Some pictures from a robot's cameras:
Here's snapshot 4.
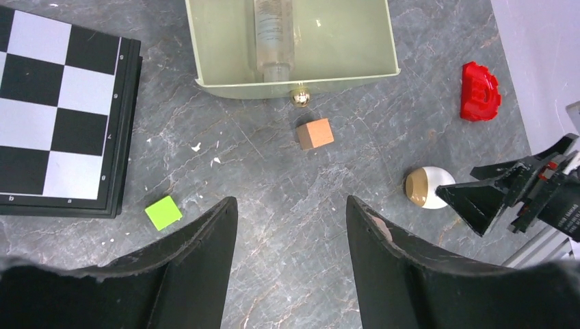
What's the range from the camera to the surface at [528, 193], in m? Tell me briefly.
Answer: 0.304 metres, roughly.
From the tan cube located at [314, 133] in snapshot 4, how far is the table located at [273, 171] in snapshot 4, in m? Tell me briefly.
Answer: 0.065 metres
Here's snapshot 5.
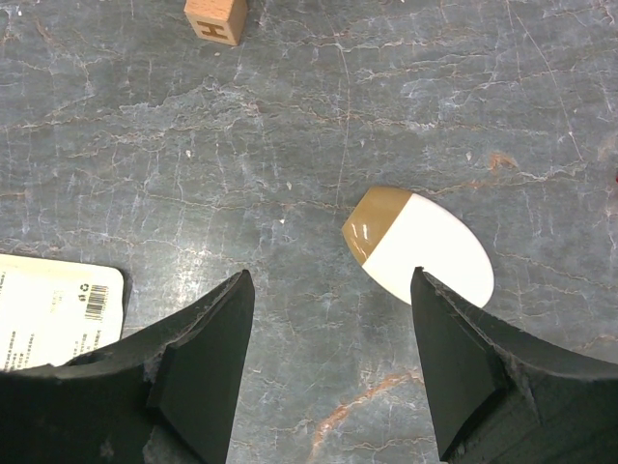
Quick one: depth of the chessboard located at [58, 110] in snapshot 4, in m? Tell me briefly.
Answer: Somewhere near 0.234 metres.
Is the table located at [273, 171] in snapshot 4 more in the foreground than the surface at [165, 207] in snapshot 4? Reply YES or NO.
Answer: NO
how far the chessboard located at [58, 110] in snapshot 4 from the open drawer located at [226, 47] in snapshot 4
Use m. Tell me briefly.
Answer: approx 0.171 metres
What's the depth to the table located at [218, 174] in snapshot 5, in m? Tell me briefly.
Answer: Around 0.287 metres.
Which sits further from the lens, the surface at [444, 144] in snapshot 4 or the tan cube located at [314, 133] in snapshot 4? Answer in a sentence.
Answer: I think the surface at [444, 144] in snapshot 4.
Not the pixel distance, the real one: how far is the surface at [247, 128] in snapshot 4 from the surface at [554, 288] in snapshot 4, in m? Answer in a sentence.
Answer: I get 0.321 metres.
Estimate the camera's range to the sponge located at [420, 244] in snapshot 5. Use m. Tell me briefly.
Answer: About 0.247 metres from the camera.
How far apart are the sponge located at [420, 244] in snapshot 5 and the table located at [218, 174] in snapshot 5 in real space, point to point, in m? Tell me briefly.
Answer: About 0.141 metres.
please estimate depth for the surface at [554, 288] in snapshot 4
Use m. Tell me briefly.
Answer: 0.034 metres.
